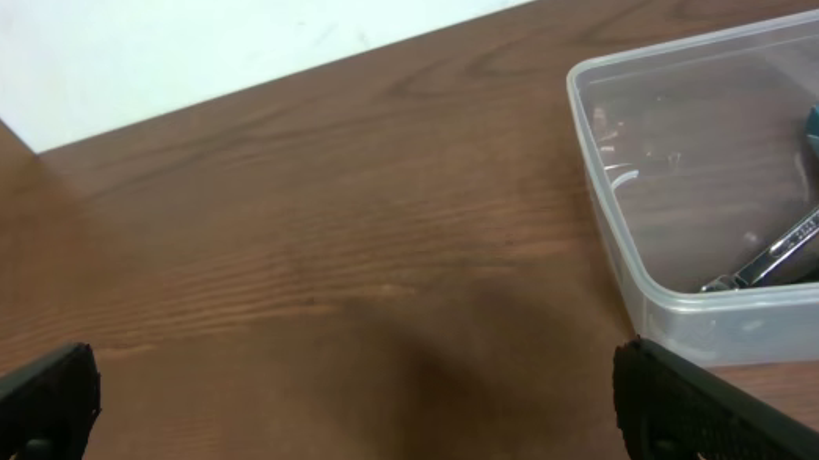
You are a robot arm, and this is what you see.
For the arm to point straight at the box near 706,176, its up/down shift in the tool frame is 3.4 inches down.
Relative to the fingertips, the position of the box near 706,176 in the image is higher.
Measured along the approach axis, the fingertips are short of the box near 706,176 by 10.4 inches.
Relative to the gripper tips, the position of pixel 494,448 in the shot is lower.
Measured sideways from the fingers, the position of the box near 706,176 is 9.8 inches right.
